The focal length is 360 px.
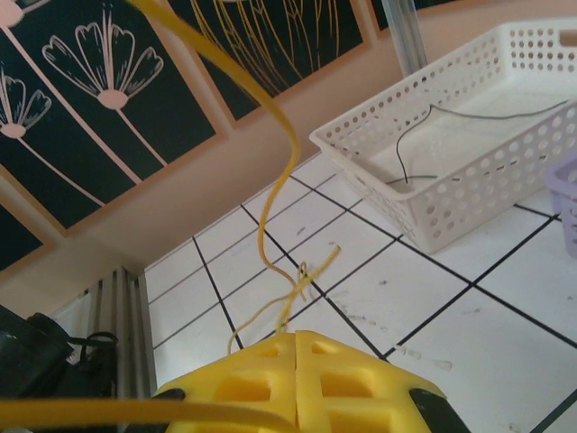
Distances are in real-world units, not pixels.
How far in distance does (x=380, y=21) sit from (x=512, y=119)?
387 mm

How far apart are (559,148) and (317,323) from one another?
0.28 metres

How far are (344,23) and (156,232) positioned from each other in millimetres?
538

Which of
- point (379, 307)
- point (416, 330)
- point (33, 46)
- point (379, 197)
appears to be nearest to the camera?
point (416, 330)

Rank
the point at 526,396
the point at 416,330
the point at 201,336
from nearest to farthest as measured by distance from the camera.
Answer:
the point at 526,396, the point at 416,330, the point at 201,336

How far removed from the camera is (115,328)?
1.647 ft

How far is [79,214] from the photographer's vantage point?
603 mm

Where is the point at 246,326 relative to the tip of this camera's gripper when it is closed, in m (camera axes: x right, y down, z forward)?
(-0.048, 0.081, 0.295)

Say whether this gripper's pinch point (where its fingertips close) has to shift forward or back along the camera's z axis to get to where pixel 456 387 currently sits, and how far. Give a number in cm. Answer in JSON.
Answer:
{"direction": "forward", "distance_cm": 15.2}

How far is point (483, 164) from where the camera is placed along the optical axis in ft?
1.02

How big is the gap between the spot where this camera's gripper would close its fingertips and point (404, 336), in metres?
0.23

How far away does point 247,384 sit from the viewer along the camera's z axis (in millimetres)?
72

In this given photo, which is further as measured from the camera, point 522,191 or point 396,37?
point 396,37

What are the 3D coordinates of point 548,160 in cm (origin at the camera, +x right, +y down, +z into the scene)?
(24.1, -5.6, 32.7)

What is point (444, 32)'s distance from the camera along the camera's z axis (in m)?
0.67

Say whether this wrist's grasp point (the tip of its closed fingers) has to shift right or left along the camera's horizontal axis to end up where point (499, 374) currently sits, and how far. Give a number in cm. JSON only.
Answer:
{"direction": "right", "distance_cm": 14.2}

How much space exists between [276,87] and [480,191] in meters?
0.46

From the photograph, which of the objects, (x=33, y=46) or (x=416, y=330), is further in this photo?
(x=33, y=46)

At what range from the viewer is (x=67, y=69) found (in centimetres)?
53.0

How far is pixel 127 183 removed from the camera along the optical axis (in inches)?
24.30

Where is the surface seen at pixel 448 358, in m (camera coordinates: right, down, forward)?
(0.119, 0.103, 0.263)

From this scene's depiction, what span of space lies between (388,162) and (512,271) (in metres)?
0.26

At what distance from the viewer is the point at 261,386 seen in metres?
0.07

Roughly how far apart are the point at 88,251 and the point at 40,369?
1.154 ft

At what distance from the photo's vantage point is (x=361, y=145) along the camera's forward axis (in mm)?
535

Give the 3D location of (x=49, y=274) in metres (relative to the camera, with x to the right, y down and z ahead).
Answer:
(-0.417, 0.095, 0.614)
